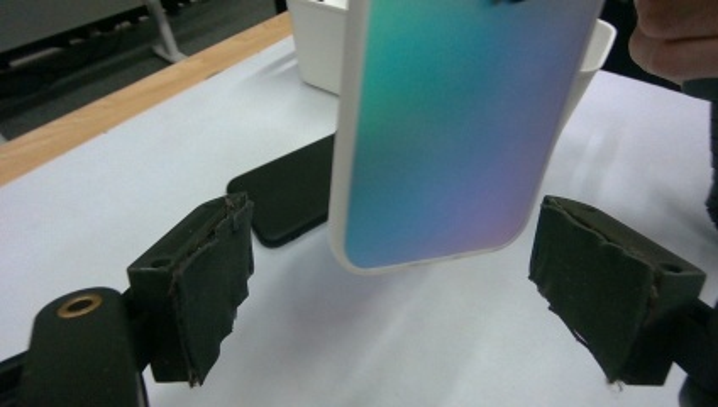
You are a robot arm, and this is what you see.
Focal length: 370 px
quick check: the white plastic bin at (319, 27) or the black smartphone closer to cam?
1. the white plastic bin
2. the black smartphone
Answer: 2
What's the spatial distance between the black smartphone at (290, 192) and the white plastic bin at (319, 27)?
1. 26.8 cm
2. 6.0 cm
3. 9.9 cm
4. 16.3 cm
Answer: 4
